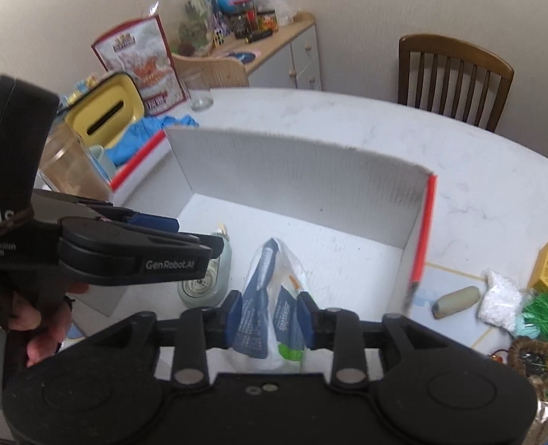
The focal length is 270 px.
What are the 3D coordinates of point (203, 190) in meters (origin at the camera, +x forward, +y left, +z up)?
(0.334, 0.089, 0.040)

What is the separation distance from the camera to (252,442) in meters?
0.036

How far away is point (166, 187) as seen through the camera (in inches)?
11.26

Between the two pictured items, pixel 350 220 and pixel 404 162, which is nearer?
pixel 404 162

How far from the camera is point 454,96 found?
80.6 cm

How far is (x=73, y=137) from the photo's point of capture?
20.7cm

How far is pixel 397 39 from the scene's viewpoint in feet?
2.577

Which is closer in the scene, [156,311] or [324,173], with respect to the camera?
[324,173]

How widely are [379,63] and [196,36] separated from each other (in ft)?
2.297

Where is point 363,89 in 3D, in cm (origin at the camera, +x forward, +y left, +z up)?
(102.8, -38.1, 57.3)

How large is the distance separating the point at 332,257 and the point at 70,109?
1.533 ft

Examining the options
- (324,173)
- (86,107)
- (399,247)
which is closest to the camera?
(324,173)

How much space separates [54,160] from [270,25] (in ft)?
2.709

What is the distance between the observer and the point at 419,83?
2.723ft

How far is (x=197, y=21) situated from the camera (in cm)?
63.9

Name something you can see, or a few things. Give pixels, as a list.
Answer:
- wipes packet [268,306]

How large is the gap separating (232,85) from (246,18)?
397mm

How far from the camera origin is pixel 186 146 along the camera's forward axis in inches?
11.01
